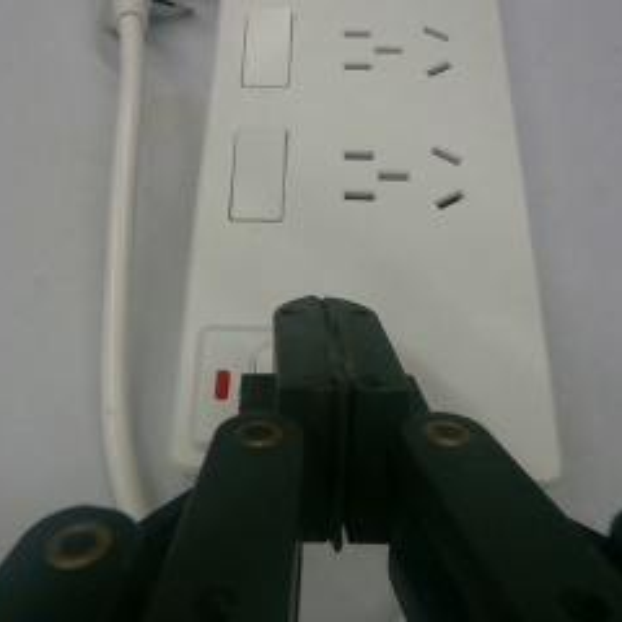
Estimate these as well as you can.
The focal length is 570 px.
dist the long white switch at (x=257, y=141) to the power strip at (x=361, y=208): 1.4 inches.
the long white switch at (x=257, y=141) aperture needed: 0.5 inches.
